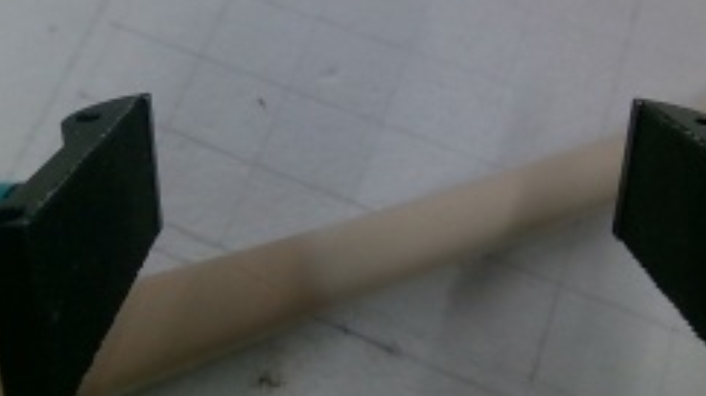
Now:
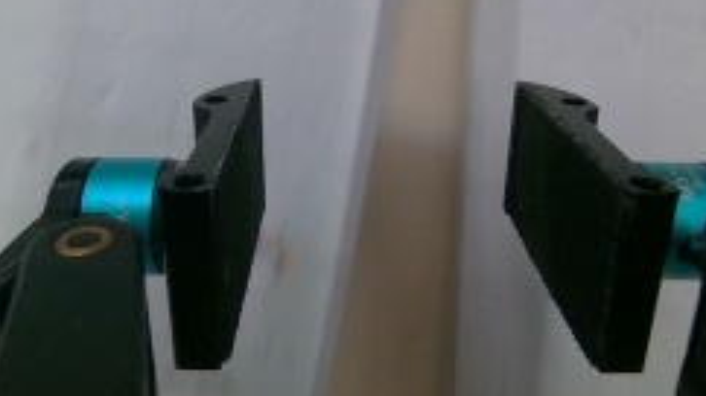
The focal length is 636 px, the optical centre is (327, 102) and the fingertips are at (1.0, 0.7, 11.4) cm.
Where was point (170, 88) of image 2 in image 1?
[387, 83]
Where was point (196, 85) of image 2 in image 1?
[411, 85]
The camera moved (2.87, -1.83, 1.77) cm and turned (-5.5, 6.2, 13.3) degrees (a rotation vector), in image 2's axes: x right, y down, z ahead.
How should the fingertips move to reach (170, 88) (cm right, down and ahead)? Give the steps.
Match in image 1: (387, 83)
Lens distortion: small
Without the rotation = (387, 83) rotated by (5.5, -6.2, -13.3) degrees = (306, 17)
Parallax in x = 306 - 170 = 136 px
Pixels from centre = 306 - 327 = -21 px
Depth = (focal length × move right - pixels from centre × move ahead) / parallax = (636 × 2.87 - (-21) × 1.77) / 136 = (1825.32 - (-37.17)) / 136 = 1862.49 / 136 = 13.7 cm
Right of the camera = (x - centre x) × depth / focal length = (170 - 327) × 13.7 / 636 = -3.4 cm
Down from the camera = (y - centre y) × depth / focal length = (88 - 102) × 13.7 / 636 = -0.3 cm
From the fingertips = (right, down, depth) - fingertips = (-3.4, -0.3, 13.7) - (1.0, 0.7, 11.4) = (-4.4, -1.0, 2.3) cm
Between the fingers? no
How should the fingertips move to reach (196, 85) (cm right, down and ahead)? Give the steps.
Match in image 1: (411, 85)
Lens distortion: small
Without the rotation = (411, 85) rotated by (5.5, -6.2, -13.3) degrees = (329, 13)
Parallax in x = 329 - 196 = 133 px
Pixels from centre = 329 - 327 = 2 px
Depth = (focal length × move right - pixels from centre × move ahead) / parallax = (636 × 2.87 - 2 × 1.77) / 133 = (1825.32 - 3.54) / 133 = 1821.78 / 133 = 13.7 cm
Right of the camera = (x - centre x) × depth / focal length = (196 - 327) × 13.7 / 636 = -2.8 cm
Down from the camera = (y - centre y) × depth / focal length = (85 - 102) × 13.7 / 636 = -0.4 cm
From the fingertips = (right, down, depth) - fingertips = (-2.8, -0.4, 13.7) - (1.0, 0.7, 11.4) = (-3.8, -1.1, 2.3) cm
Between the fingers? no
